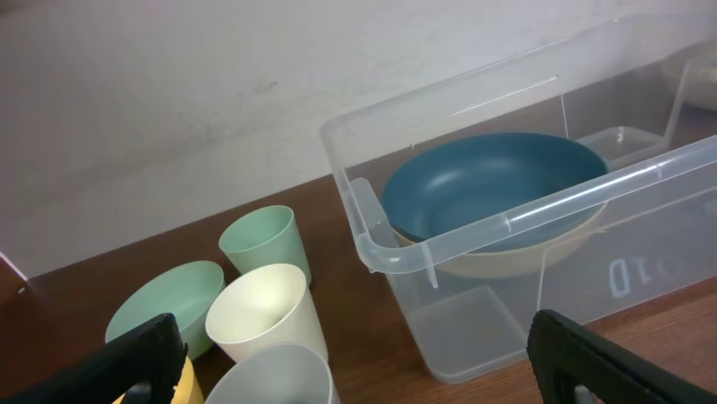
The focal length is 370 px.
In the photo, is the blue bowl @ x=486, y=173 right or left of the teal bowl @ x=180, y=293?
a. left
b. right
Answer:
b
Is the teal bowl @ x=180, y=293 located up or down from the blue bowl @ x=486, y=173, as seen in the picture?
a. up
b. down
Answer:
b
